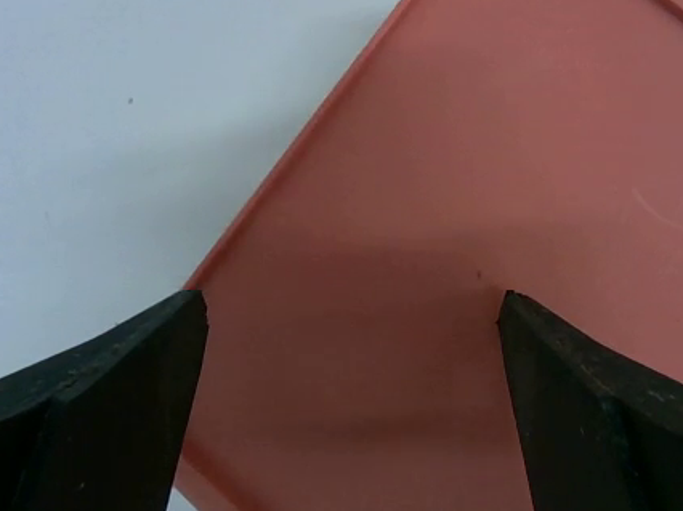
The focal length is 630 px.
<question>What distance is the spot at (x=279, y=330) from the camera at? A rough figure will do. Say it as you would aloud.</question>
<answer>Sixteen centimetres.</answer>
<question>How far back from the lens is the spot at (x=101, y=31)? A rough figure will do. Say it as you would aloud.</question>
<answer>Thirty-three centimetres.</answer>
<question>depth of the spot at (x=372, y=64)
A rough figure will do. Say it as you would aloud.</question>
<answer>Fourteen centimetres.</answer>
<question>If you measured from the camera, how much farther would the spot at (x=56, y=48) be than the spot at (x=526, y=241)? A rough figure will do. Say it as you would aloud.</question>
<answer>Twenty centimetres.</answer>
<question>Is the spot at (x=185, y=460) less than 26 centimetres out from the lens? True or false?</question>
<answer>True.</answer>
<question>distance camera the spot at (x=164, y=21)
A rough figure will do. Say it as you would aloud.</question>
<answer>Thirty-two centimetres.</answer>
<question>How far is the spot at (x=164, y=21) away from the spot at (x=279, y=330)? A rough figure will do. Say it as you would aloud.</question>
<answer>Twenty-two centimetres.</answer>
